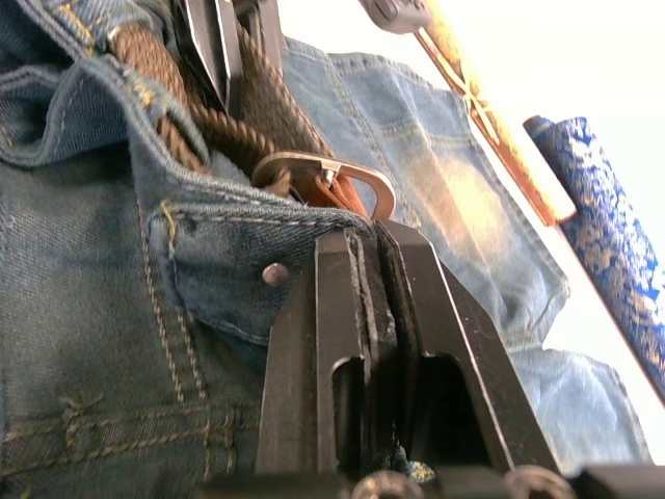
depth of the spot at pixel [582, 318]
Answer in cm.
44.2cm
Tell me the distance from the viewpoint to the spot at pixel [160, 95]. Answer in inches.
3.8in
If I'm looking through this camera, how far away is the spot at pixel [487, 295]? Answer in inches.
11.4in
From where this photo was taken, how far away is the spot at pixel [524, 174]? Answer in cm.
53.2cm
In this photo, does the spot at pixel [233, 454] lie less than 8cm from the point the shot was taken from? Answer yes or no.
No
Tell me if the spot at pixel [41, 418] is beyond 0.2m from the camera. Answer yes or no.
No
